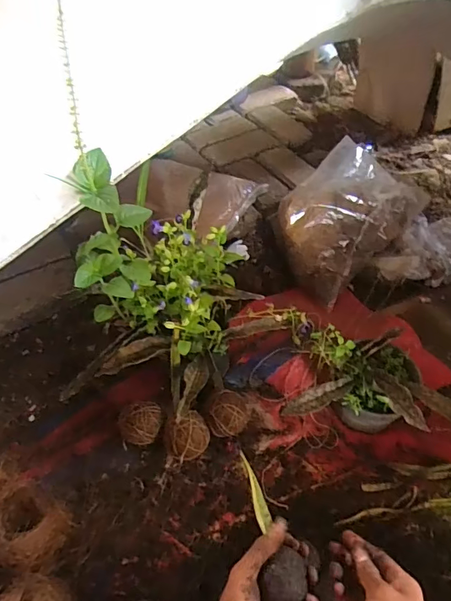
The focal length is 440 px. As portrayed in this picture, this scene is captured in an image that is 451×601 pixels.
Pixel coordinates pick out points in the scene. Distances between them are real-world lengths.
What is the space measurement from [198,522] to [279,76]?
4.461 feet

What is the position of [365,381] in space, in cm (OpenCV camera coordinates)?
(21.1, 12.1, 66.2)

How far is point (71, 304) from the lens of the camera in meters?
0.919

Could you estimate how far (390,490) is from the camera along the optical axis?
651mm

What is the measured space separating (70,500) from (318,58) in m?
1.598

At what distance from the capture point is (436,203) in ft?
3.520

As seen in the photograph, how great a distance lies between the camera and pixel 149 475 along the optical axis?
2.238 feet

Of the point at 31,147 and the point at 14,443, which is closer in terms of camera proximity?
the point at 31,147

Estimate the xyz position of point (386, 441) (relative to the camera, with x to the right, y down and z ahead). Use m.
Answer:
(0.254, 0.223, 0.697)

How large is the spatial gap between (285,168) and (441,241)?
42.9 cm

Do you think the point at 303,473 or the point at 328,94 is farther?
the point at 328,94

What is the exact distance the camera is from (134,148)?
1.893 feet

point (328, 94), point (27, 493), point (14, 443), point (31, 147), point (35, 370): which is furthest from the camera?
point (328, 94)

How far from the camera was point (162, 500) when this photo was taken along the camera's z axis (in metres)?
0.658

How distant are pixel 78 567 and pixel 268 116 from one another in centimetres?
121.3

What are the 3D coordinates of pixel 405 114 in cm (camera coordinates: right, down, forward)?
(52.1, -53.8, 127.3)

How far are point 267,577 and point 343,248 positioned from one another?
0.628m

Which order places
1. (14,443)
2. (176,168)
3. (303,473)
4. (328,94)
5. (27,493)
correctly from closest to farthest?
1. (27,493)
2. (303,473)
3. (14,443)
4. (176,168)
5. (328,94)

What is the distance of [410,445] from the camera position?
0.688m

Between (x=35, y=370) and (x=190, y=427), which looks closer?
(x=190, y=427)

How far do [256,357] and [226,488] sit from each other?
233mm

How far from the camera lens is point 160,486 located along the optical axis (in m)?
0.672

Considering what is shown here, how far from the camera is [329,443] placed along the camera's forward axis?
704 mm
